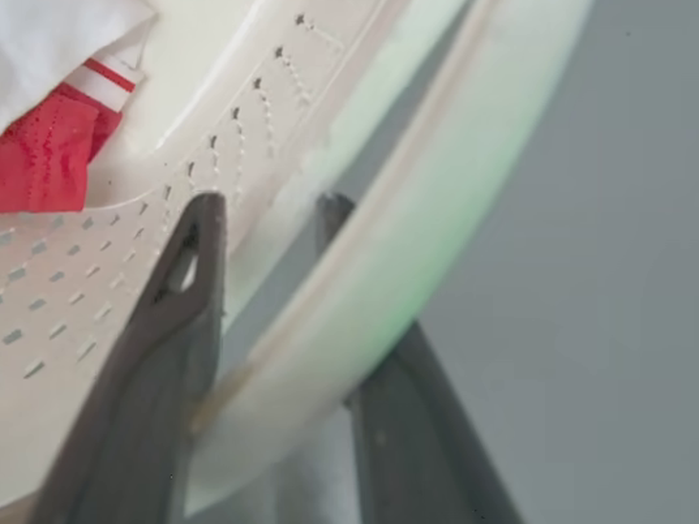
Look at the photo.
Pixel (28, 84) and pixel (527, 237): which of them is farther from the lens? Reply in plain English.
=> My answer is pixel (527, 237).
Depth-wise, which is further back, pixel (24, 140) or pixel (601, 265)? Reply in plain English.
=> That would be pixel (601, 265).
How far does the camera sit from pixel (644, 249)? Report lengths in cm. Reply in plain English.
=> 47.0 cm or so.
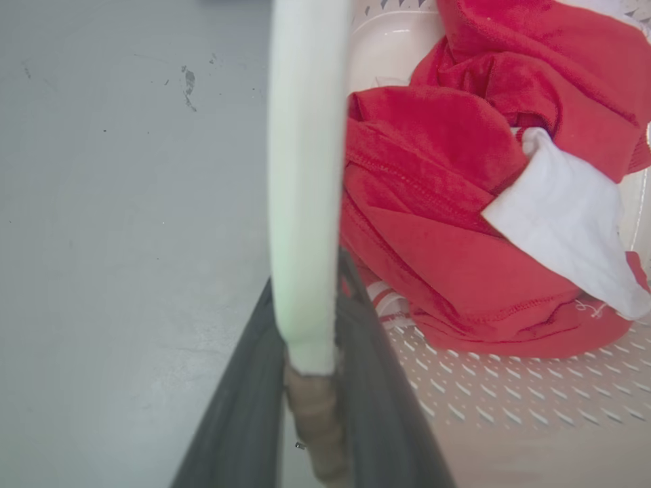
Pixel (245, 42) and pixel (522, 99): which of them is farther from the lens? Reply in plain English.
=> My answer is pixel (245, 42).
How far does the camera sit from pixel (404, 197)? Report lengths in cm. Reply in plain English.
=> 22.0 cm or so.
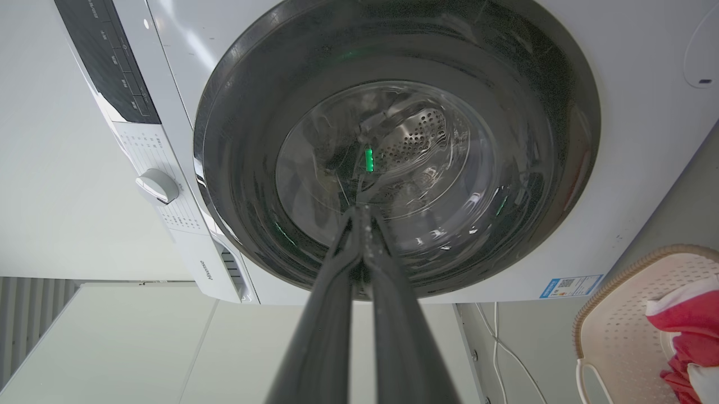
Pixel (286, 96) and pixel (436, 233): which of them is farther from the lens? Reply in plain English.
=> My answer is pixel (436, 233).
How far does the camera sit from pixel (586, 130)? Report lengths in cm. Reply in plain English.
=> 29.9 cm or so.
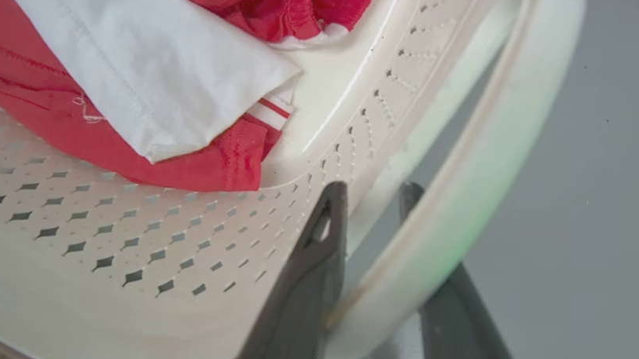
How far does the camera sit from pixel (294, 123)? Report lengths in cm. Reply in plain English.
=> 25.1 cm or so.
